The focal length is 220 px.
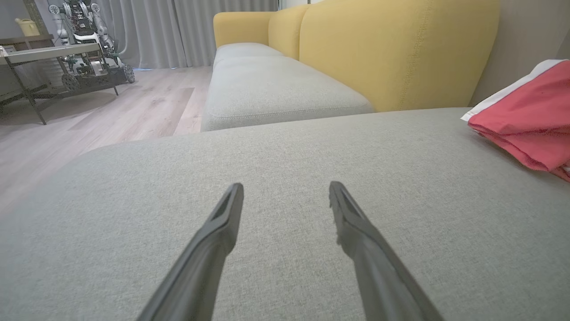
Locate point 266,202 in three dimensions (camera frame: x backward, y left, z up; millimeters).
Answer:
(-251, 22, -37)

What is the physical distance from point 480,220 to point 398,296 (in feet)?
0.84

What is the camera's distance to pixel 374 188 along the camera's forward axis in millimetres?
266

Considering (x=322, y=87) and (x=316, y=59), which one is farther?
(x=316, y=59)

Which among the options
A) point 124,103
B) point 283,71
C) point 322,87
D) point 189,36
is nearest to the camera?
point 322,87

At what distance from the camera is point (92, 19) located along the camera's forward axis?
81.75 inches

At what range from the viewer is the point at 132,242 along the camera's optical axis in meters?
0.21

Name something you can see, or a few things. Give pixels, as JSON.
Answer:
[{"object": "garment", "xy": [530, 116]}]

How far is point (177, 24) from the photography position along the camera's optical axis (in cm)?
308.8

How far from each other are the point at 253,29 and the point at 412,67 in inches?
96.57

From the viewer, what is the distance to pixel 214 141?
397 mm

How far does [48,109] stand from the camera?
1.75 metres

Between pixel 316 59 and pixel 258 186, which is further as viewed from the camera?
pixel 316 59

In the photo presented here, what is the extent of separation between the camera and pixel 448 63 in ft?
2.05

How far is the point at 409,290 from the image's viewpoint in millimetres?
55

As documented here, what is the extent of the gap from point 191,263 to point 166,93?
244.0 centimetres

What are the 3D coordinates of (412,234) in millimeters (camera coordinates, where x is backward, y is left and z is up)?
(-216, -128, -65)

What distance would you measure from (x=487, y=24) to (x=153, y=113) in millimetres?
1889
